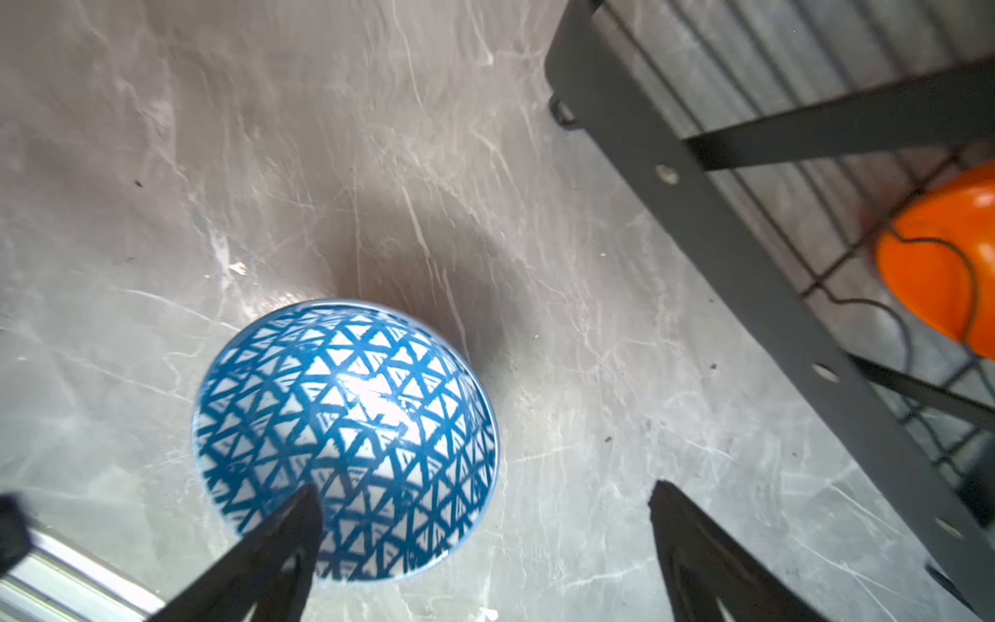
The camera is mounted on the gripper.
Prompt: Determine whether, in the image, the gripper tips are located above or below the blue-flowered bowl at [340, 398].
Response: In the image, the gripper tips are below the blue-flowered bowl at [340, 398].

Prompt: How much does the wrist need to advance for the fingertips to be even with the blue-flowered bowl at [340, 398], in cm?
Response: Roughly 7.6cm ahead of the tips.

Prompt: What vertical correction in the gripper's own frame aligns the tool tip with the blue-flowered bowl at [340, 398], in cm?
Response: You'd move 3.2cm down.

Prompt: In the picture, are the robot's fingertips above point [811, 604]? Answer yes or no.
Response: Yes.

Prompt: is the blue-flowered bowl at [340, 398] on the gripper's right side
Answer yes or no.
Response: no

